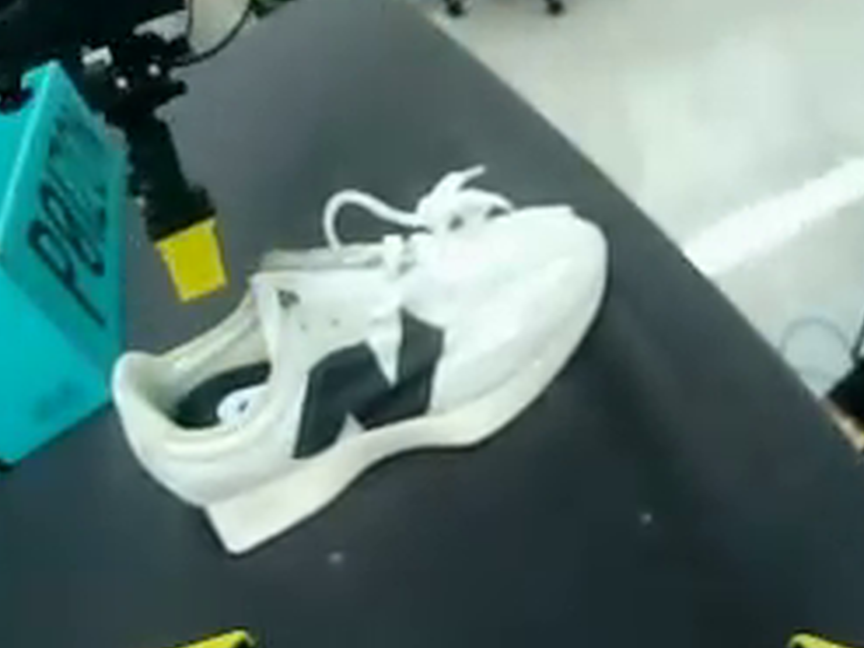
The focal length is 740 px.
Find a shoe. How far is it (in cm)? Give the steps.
Pixel: (397, 345)
Endpoints: (300, 254), (444, 447)
Size in the image = √((444 - 300)² + (447 - 254)²) = 241 px
Real size ≈ 13.0 cm
Distance = focal length × real size / size in the image = 740 × 13.0 / 241 = 39.9 cm
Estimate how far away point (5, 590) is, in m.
0.414
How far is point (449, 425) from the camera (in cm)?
40.0
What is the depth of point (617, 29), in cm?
218.2
